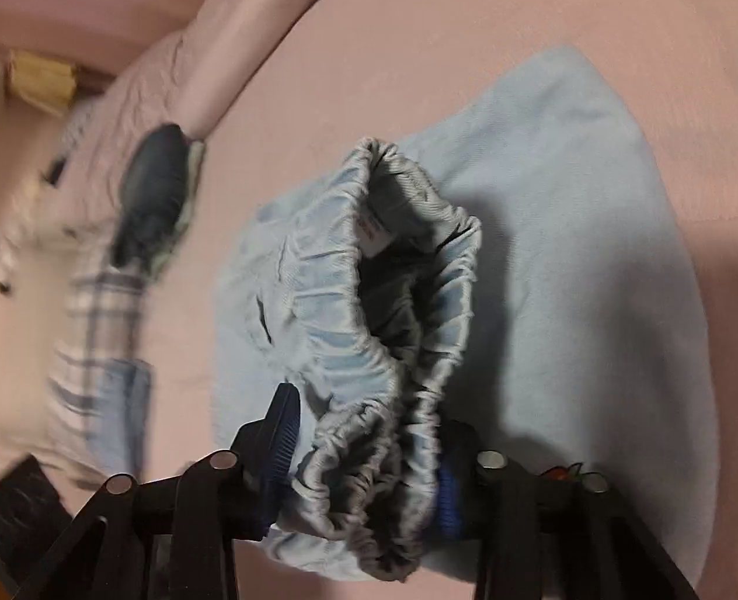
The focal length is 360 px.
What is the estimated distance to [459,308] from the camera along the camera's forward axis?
0.328ft

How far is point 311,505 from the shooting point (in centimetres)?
7.5

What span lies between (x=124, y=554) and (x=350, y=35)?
37.6 cm

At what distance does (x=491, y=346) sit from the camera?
122 mm

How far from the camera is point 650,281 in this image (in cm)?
8.5

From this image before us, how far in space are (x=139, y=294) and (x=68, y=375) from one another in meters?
0.246

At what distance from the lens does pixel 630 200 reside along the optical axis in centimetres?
9.1

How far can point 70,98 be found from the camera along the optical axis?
3.176ft

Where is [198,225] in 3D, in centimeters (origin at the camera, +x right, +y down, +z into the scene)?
(-24.2, -10.6, 47.4)

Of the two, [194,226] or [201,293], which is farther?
[194,226]

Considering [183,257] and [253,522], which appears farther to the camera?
[183,257]

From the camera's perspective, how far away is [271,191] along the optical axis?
0.302 metres

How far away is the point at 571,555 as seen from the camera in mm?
55

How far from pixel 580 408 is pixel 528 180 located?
3.20 inches

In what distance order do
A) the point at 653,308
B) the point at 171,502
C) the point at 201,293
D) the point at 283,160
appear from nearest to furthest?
the point at 171,502 < the point at 653,308 < the point at 283,160 < the point at 201,293

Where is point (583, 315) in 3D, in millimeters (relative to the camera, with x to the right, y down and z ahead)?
(66, 5, 100)

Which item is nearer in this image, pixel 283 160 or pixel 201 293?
pixel 283 160

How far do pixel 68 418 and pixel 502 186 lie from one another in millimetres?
835

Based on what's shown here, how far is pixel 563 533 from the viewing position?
0.207 ft

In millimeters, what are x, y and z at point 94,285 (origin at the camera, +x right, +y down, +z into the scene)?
(-601, -29, 643)

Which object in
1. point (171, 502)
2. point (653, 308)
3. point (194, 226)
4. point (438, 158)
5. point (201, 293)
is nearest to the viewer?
point (171, 502)

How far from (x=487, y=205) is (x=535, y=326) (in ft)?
0.167

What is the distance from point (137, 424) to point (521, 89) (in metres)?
0.677
